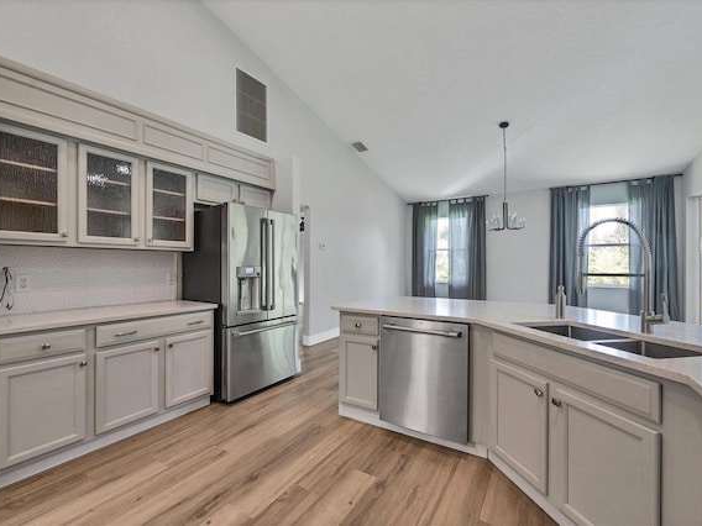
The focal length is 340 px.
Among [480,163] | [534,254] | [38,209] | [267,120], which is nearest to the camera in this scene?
[38,209]

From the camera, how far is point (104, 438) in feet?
7.37

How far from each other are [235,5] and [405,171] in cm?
375

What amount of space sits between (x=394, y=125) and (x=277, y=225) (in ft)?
8.37

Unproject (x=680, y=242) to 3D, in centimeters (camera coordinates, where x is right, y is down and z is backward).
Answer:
(514, -32, -555)

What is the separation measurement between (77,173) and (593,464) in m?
3.35

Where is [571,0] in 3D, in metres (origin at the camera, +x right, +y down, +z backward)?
(1.78, -2.12, -2.83)

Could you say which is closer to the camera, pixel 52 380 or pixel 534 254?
pixel 52 380

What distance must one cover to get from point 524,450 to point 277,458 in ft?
4.67

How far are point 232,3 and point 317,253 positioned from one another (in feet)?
10.0

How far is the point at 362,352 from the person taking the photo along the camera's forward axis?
2.60 meters

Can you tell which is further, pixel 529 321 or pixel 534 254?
pixel 534 254

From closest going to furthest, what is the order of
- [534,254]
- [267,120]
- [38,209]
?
[38,209], [267,120], [534,254]

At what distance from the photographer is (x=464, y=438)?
86.1 inches

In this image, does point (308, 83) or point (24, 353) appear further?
point (308, 83)

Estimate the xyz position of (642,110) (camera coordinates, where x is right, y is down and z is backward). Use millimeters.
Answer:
(3344, -1758, -4076)

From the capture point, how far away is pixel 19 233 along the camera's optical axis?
2063 millimetres

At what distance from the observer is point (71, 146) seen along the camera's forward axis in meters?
2.32

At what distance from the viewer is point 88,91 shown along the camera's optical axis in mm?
2402

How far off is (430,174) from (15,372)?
6058 millimetres

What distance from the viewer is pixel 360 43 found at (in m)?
3.57

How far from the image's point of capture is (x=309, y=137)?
194 inches

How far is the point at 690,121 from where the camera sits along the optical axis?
4.18m
